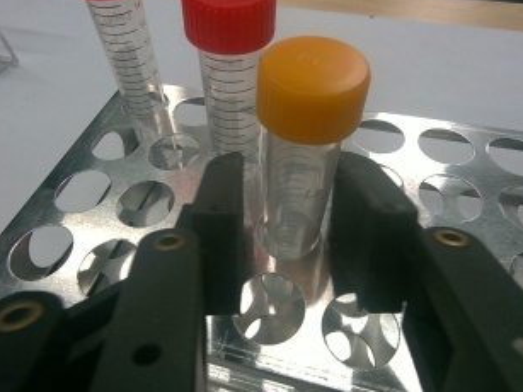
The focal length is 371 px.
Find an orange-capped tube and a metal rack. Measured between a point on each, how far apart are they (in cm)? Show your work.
Orange-capped tube: at (308, 143), depth ≈ 7.1 cm
Metal rack: at (489, 188), depth ≈ 10.6 cm
Difference across the image ≈ 5.7 cm
Depth difference = 10.6 - 7.1 = 3.5 cm
Straight-line distance = √(difference across the image² + depth difference²) = √(5.7² + 3.5²) = 6.7 cm
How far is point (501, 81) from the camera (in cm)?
26.7
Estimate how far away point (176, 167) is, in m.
0.129
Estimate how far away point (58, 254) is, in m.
0.193
